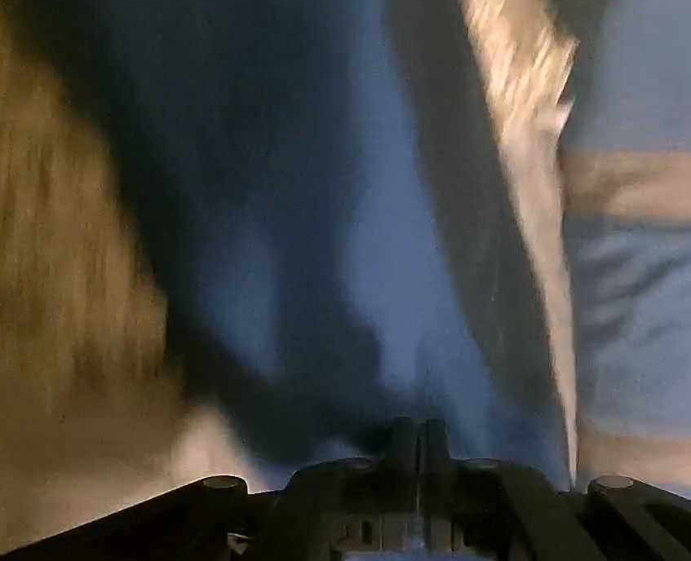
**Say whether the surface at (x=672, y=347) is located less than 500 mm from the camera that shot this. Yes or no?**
Yes

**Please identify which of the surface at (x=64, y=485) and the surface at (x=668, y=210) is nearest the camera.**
The surface at (x=64, y=485)

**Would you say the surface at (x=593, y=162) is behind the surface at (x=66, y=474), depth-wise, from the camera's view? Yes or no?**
Yes

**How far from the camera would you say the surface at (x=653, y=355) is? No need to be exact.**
Approximately 342 mm

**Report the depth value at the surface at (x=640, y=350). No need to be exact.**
Approximately 346 mm

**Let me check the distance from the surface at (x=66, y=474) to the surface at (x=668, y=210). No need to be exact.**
Approximately 328 mm

